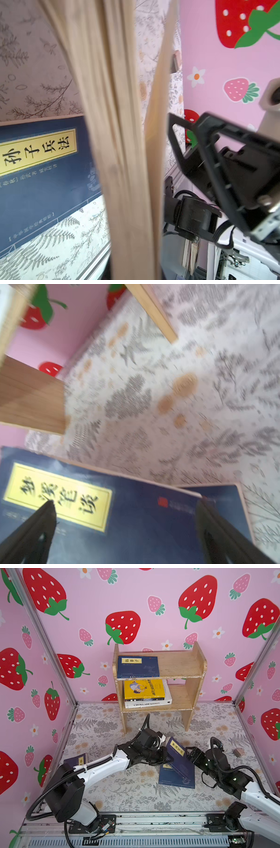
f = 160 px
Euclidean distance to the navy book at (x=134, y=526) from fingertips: 4 cm
